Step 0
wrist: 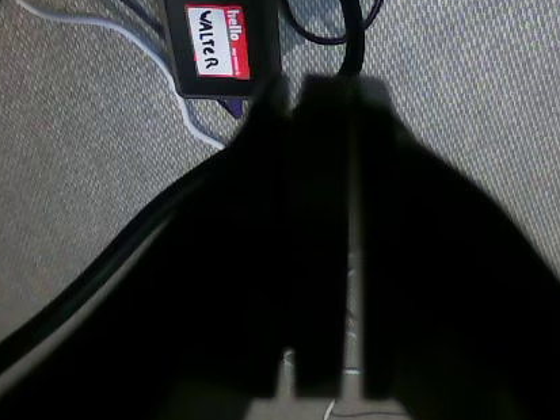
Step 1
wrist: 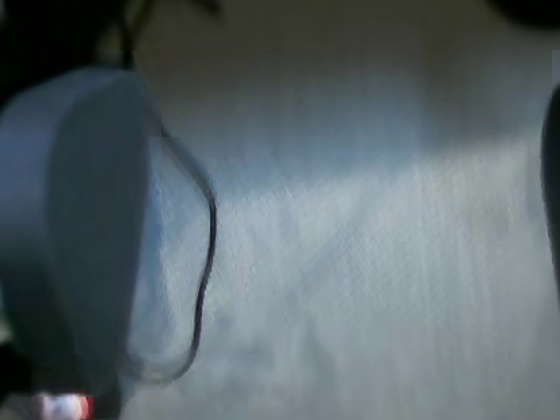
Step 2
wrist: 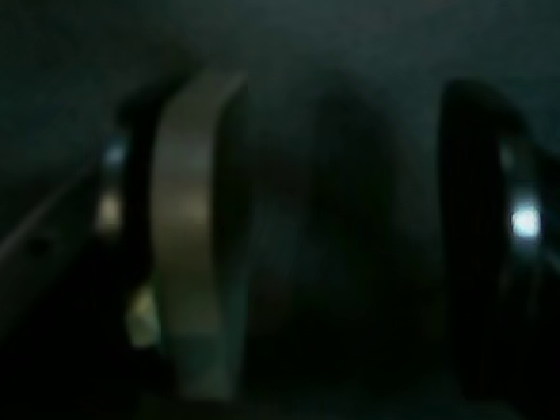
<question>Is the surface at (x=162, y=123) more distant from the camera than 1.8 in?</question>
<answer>Yes</answer>
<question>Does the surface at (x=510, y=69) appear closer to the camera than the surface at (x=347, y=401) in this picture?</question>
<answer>Yes</answer>
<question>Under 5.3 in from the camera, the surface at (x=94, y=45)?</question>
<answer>No</answer>
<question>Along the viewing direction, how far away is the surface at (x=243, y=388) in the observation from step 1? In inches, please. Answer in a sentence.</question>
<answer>The depth of the surface at (x=243, y=388) in the observation from step 1 is 34.0 in.</answer>
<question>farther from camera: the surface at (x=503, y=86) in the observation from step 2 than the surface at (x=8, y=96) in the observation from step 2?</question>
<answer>No</answer>
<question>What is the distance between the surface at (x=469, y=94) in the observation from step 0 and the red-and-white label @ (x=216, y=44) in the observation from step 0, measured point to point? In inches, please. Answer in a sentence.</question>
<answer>The 3D distance between the surface at (x=469, y=94) in the observation from step 0 and the red-and-white label @ (x=216, y=44) in the observation from step 0 comes to 9.8 in.</answer>
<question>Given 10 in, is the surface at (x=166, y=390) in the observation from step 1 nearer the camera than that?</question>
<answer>No</answer>
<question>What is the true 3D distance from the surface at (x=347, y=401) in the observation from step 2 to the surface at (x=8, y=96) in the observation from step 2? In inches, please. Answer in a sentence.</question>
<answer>In the real scene, the surface at (x=347, y=401) in the observation from step 2 and the surface at (x=8, y=96) in the observation from step 2 are separated by 4.7 in, point to point.</answer>
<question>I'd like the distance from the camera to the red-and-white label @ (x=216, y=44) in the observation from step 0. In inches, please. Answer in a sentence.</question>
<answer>The image puts the red-and-white label @ (x=216, y=44) in the observation from step 0 at a depth of 23.8 in.</answer>
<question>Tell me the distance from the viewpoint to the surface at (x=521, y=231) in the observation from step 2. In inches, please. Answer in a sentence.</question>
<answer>The image puts the surface at (x=521, y=231) in the observation from step 2 at a depth of 3.2 in.</answer>
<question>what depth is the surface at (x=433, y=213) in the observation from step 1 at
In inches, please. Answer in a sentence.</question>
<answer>Looking through the camera, the surface at (x=433, y=213) in the observation from step 1 is about 33.3 in away.</answer>
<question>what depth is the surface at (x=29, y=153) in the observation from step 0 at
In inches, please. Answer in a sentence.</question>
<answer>The estimated depth of the surface at (x=29, y=153) in the observation from step 0 from the camera is 29.3 in.</answer>
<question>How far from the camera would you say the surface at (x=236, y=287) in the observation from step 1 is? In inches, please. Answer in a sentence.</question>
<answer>The camera sees the surface at (x=236, y=287) in the observation from step 1 at a depth of 33.0 in.</answer>
